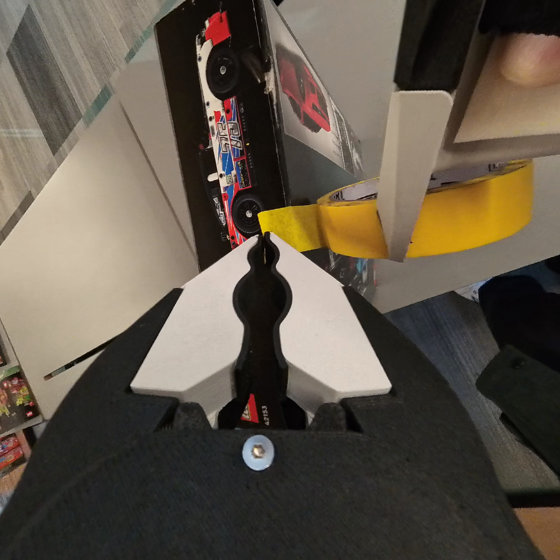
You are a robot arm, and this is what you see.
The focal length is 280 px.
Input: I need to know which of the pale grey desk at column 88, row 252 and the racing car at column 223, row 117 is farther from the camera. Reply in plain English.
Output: Between the pale grey desk at column 88, row 252 and the racing car at column 223, row 117, the object deeper in the scene is the pale grey desk.
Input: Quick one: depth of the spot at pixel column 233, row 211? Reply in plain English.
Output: Measured from the camera, the spot at pixel column 233, row 211 is 6.1 inches away.
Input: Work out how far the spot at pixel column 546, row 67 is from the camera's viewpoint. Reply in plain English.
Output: The z-distance from the camera to the spot at pixel column 546, row 67 is 2.6 inches.
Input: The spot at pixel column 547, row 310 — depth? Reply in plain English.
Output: The estimated depth of the spot at pixel column 547, row 310 from the camera is 21.0 inches.
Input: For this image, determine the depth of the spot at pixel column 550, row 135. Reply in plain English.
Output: The spot at pixel column 550, row 135 sits 2.8 inches from the camera.
